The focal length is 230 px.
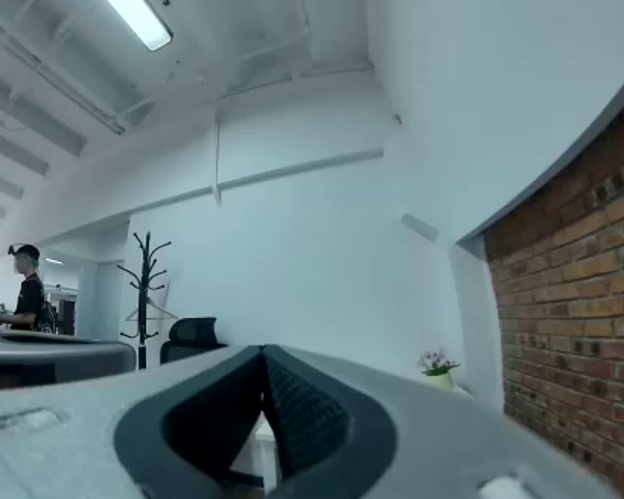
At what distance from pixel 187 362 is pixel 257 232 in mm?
1565

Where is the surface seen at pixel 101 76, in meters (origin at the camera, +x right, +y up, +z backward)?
(-2.235, 1.902, -1.443)

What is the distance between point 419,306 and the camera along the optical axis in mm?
1340

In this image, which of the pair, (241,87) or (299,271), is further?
(241,87)

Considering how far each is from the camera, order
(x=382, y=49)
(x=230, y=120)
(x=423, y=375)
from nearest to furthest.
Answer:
1. (x=423, y=375)
2. (x=382, y=49)
3. (x=230, y=120)

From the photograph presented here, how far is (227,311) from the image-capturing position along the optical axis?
149.1 cm

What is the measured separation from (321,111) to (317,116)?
59 mm

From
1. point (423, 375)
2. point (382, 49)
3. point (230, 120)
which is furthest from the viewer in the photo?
point (230, 120)

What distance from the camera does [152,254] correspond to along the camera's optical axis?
161.6 centimetres

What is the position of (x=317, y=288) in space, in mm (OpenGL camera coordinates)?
(36, -243, -1451)

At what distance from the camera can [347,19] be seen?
1.416 m

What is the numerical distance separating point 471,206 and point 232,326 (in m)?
1.537

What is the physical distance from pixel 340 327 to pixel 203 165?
1.702 meters

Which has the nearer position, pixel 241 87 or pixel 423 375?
pixel 423 375

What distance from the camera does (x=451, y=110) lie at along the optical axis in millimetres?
957

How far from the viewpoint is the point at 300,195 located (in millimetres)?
1629

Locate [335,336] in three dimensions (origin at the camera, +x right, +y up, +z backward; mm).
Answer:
(149, -520, -1362)

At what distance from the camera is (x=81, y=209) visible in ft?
6.649

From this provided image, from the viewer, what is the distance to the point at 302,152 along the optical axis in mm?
1647

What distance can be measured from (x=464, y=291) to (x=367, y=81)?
1.793 m

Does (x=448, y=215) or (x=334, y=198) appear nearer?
(x=448, y=215)

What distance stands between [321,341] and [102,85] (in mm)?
3340

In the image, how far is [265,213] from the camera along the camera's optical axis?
1633mm
